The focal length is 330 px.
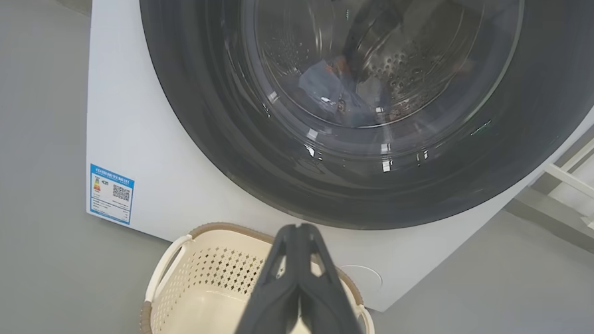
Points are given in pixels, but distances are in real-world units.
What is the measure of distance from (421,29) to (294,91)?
16.9cm

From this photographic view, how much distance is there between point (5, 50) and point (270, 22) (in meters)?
0.740

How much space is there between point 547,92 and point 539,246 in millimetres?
1113

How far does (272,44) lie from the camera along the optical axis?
0.385 meters

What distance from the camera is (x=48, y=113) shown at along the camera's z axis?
0.678 m

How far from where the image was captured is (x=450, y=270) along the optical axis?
2.728 ft

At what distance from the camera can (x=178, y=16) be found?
32.1 centimetres

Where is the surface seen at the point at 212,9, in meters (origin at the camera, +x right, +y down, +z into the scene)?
(-0.085, -0.158, 0.328)

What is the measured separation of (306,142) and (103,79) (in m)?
0.258

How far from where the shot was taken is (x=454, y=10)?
338 millimetres

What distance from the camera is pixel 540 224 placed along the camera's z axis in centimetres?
123.9

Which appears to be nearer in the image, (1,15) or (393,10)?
(393,10)

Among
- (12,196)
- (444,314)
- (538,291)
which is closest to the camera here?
(12,196)

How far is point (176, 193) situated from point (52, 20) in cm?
74.9

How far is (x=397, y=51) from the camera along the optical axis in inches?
15.49

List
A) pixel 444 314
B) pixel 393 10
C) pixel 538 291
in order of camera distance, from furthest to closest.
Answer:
pixel 538 291 → pixel 444 314 → pixel 393 10

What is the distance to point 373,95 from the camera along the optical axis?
1.424 ft

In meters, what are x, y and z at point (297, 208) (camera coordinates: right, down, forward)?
(0.001, 0.055, 0.423)

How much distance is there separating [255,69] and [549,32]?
302 millimetres

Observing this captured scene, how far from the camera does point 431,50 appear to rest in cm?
37.7

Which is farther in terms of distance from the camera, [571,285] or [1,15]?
[571,285]

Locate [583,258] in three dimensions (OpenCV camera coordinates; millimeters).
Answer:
(1133, 362, 1198)

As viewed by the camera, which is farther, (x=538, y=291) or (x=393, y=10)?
(x=538, y=291)
